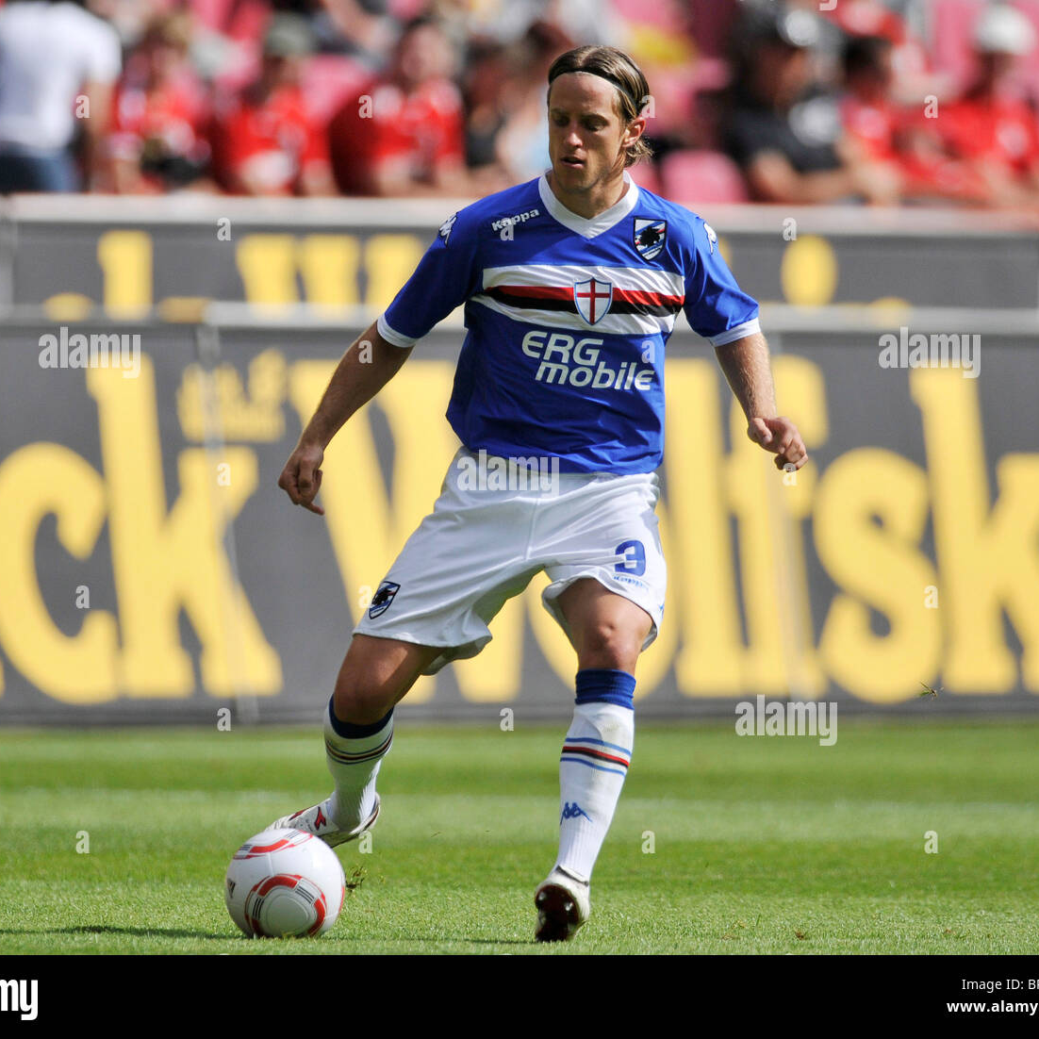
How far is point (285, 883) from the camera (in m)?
5.488
